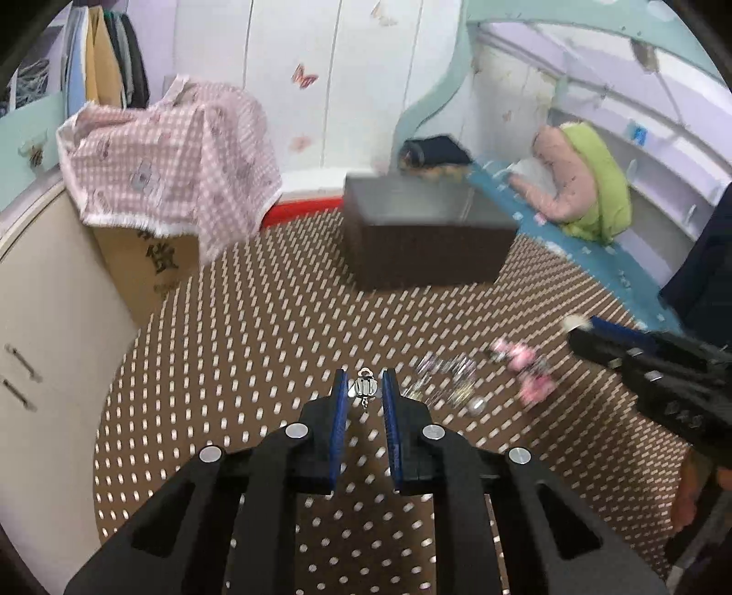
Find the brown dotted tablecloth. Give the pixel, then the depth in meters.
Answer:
(256, 357), 0.182 meters

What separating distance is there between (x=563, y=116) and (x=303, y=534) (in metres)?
2.326

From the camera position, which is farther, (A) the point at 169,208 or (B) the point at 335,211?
(A) the point at 169,208

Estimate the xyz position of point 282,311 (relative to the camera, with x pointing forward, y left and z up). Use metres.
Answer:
(0.213, 0.066, -0.004)

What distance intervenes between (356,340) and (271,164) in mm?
1133

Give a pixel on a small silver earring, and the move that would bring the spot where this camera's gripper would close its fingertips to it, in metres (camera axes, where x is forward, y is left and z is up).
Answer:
[365,388], offset (0.004, 0.001, -0.005)

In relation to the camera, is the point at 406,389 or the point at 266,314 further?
the point at 266,314

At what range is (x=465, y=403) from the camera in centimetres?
17.2

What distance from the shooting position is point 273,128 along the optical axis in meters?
1.121

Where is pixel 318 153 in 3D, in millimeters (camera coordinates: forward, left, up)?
(1292, 254, 792)

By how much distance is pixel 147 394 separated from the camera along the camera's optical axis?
0.146 metres

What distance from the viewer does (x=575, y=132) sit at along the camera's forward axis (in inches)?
37.98

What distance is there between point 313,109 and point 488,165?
1.091 m

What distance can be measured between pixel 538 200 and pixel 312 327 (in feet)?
4.809

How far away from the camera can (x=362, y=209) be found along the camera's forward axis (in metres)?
0.200

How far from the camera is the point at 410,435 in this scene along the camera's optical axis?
8.0cm

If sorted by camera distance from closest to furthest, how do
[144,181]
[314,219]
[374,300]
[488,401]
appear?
[488,401] → [374,300] → [314,219] → [144,181]

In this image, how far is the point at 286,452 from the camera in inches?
2.72

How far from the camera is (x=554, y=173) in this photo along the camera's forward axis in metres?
1.111
